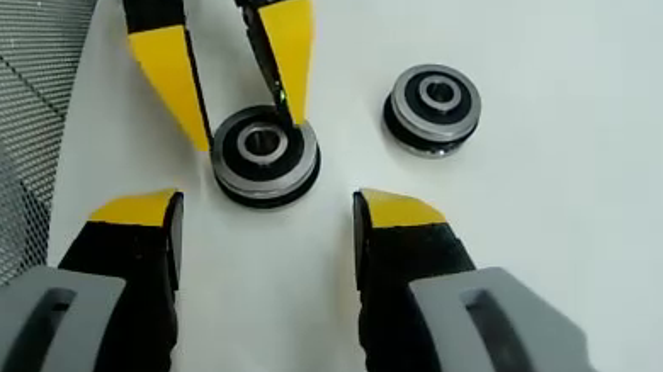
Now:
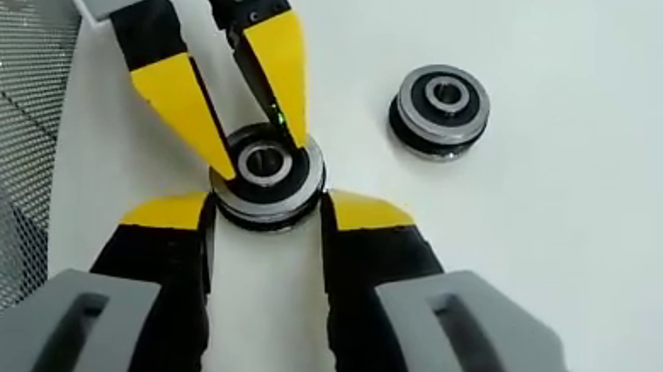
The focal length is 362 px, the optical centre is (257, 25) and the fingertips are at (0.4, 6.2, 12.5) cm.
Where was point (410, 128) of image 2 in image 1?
[402, 124]
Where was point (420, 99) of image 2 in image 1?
[413, 96]
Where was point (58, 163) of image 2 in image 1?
[65, 138]
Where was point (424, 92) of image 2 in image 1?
[417, 90]
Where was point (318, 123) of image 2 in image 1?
[316, 111]
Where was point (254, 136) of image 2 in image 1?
[253, 118]
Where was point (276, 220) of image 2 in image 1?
[270, 197]
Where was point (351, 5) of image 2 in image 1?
[358, 0]
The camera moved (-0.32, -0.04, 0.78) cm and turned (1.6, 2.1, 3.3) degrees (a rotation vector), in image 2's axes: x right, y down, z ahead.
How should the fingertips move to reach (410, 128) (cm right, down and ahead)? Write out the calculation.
Same point in image 1: (402, 124)
Lens distortion: large, but it mostly cancels out here
Corrected for the turn = (402, 124) rotated by (-1.6, -2.1, -3.3) degrees = (394, 125)
Shift in x = 394 - 410 = -16 px
Pixels from centre = 394 - 257 = 137 px
Depth = (focal length * move right - pixels from centre * move ahead) / shift = (362 * (-0.32) - 137 * 0.78) / (-16) = (-115.84 - 106.86) / (-16) = -222.7 / (-16) = 13.9 cm
Right of the camera: about 6.5 cm
Down from the camera: about 4.4 cm
Offset = (right, down, depth) - fingertips = (6.5, 4.4, 13.9) - (0.4, 6.2, 12.5) = (6.1, -1.8, 1.4) cm
Would closing now pinch that exact spot? no
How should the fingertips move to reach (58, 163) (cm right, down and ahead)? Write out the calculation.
Same point in image 1: (65, 138)
Lens distortion: too large to triangulate
Depth: about 15.0 cm
Right of the camera: about -9.9 cm
Down from the camera: about 6.9 cm
Offset = (right, down, depth) - fingertips = (-9.9, 6.9, 15.0) - (0.4, 6.2, 12.5) = (-10.3, 0.7, 2.5) cm
Would closing now pinch that exact spot? no
